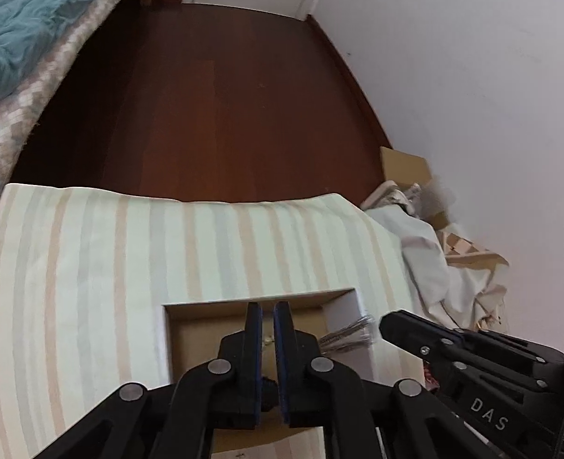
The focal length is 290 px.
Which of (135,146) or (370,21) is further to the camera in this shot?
(370,21)

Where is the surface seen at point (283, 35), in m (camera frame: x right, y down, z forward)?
(0.033, -1.278, 1.555)

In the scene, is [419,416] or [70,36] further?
[70,36]

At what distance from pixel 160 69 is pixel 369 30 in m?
1.072

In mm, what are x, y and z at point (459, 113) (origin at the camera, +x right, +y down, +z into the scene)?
(622, -399, 786)

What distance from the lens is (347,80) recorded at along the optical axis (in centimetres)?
143.2

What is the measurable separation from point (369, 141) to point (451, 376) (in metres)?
1.307

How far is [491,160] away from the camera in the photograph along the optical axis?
69.4 cm

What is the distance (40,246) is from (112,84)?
102.9 centimetres

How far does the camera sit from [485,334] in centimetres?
14.9

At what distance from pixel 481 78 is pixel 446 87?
167mm

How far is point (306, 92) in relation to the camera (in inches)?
50.37

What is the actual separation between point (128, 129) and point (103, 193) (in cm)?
71.1

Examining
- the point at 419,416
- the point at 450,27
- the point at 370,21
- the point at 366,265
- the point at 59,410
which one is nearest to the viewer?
the point at 419,416

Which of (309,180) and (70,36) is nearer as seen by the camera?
(70,36)

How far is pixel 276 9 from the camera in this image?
167.9 cm

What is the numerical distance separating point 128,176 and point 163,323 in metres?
0.744

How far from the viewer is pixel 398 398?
6.1 centimetres

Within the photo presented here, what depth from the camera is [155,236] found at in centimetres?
28.9

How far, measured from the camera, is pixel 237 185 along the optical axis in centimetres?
90.2

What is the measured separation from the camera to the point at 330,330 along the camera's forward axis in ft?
0.973

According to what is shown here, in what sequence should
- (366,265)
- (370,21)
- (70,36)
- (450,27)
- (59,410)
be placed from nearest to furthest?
(59,410)
(366,265)
(70,36)
(450,27)
(370,21)

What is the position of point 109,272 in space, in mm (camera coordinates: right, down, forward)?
(-179, 45, 254)
